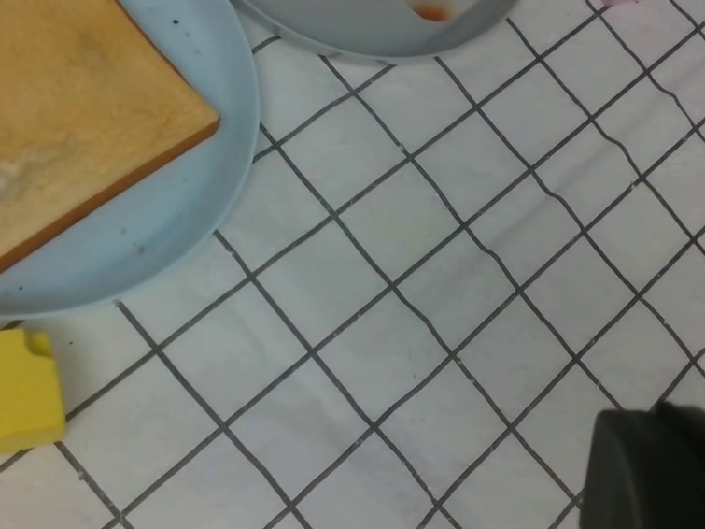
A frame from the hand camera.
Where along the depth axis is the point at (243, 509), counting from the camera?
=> 32.5 cm, roughly.
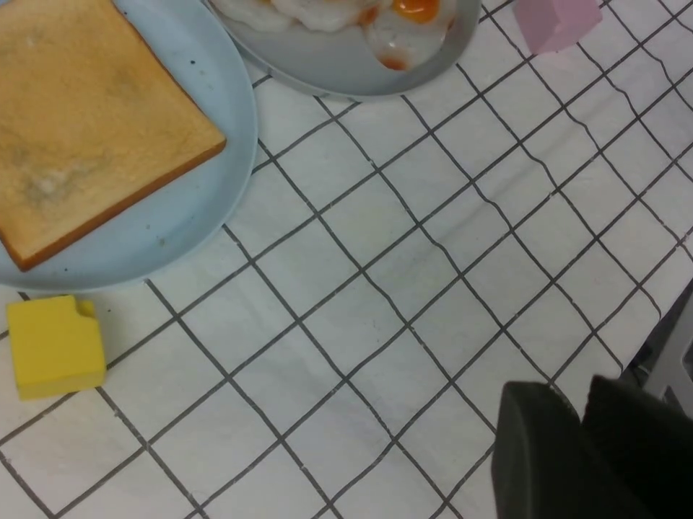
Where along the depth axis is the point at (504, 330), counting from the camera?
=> 39.2 cm, roughly.
